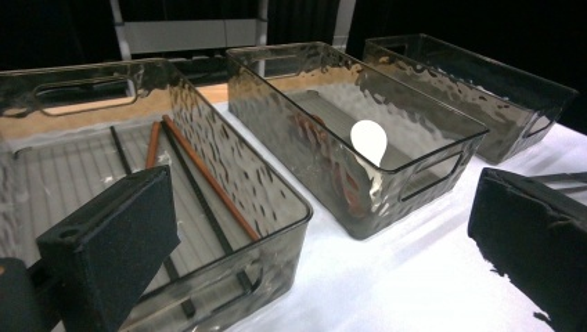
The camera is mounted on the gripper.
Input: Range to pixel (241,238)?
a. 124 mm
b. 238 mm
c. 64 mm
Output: b. 238 mm
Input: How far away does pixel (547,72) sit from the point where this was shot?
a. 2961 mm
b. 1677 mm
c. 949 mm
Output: c. 949 mm
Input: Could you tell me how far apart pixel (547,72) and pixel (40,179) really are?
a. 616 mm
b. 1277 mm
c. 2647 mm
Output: b. 1277 mm
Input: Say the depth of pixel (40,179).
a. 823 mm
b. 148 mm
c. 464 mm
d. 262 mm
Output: d. 262 mm
